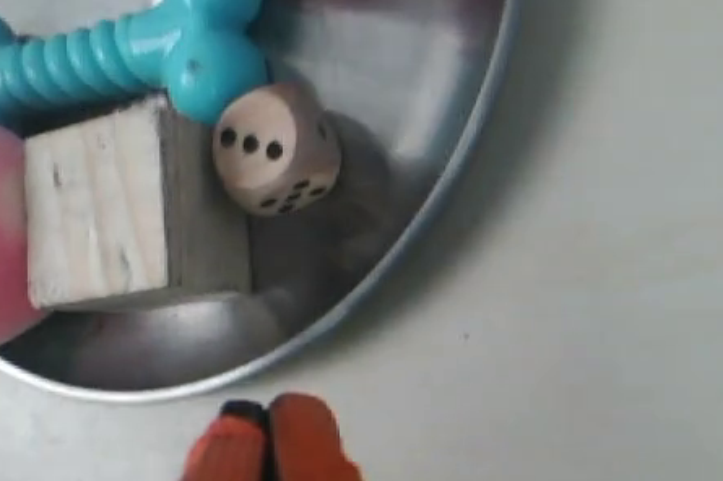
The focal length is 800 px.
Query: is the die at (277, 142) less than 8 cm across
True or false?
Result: True
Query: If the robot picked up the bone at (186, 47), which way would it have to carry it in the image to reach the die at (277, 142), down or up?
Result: Down
